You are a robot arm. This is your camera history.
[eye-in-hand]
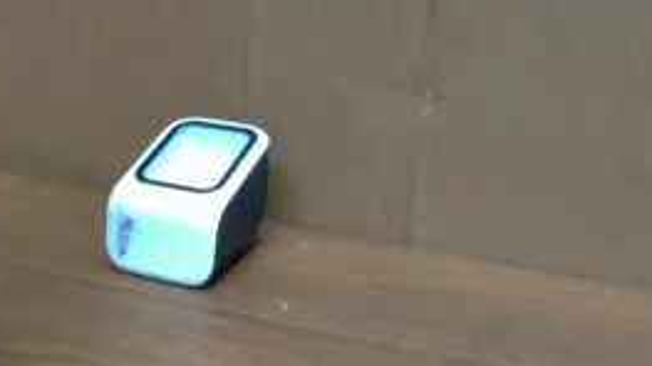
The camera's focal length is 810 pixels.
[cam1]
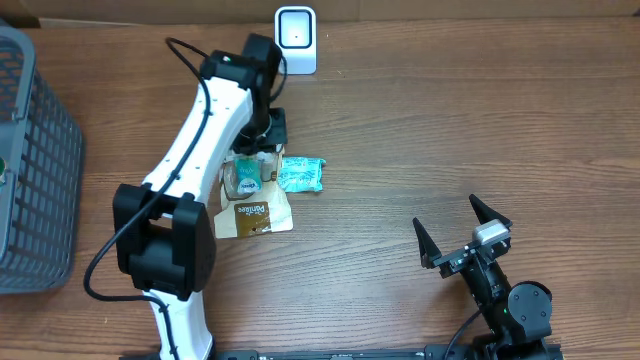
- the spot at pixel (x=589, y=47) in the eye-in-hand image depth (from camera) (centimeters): 56.6
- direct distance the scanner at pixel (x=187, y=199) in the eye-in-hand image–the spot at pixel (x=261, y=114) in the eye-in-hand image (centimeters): 13.9
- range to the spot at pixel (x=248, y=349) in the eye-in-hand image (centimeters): 48.7
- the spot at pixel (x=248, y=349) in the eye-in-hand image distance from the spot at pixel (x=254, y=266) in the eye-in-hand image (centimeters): 12.2
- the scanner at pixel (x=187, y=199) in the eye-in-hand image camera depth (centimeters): 55.7
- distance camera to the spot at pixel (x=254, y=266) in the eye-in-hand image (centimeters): 60.1
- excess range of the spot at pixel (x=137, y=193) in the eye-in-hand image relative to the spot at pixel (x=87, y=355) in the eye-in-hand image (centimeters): 9.5
